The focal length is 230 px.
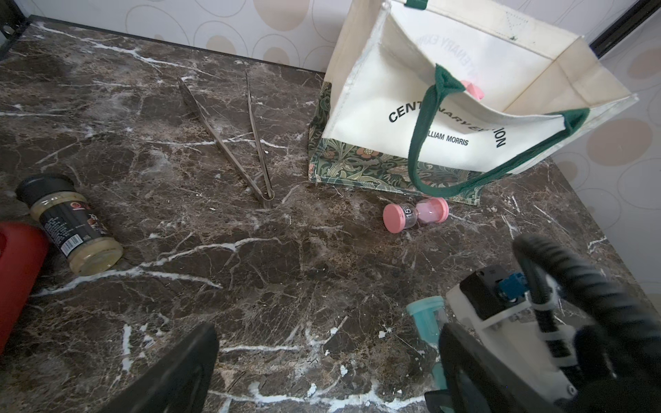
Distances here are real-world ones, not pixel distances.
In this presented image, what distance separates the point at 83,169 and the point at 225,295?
23.1 cm

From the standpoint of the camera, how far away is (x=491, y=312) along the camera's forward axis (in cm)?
18.0

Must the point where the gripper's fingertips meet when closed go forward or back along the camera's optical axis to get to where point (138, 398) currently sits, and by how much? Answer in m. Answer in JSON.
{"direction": "back", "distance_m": 0.035}

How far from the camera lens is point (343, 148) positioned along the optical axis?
32.2cm

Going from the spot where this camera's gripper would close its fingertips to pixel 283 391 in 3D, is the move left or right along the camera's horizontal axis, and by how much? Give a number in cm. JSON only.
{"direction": "left", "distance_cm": 4.6}

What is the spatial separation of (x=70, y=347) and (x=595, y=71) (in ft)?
2.083

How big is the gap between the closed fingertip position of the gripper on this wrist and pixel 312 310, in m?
0.202

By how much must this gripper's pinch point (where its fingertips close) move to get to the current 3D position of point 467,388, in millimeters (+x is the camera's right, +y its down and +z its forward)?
(49, 10, -14)

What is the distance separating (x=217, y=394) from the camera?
0.739ft

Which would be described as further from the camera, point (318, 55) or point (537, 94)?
point (318, 55)

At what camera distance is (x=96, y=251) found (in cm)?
22.3

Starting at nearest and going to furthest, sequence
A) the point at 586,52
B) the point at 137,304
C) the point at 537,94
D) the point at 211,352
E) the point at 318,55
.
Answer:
the point at 211,352 → the point at 137,304 → the point at 586,52 → the point at 537,94 → the point at 318,55

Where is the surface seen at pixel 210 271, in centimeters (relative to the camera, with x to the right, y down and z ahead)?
(-13.8, 7.3, 27.3)

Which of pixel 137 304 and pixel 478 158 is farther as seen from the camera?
pixel 478 158

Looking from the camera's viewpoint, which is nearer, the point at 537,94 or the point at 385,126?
the point at 385,126

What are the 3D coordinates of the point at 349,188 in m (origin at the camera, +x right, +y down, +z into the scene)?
(0.037, -0.026, 0.388)

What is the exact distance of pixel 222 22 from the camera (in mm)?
444

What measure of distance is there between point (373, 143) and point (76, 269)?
1.117ft

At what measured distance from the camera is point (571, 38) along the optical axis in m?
0.312

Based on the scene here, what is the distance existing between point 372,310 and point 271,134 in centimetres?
30.1

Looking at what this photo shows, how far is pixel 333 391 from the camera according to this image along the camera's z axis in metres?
0.253

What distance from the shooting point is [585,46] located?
0.977 ft

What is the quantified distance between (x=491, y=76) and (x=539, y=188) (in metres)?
0.328

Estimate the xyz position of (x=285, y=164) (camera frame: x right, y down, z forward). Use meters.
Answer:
(-0.068, -0.062, 0.374)

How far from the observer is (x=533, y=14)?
1.687 feet

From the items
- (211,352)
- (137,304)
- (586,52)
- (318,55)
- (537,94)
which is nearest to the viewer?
(211,352)

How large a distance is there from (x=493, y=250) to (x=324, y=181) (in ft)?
1.052
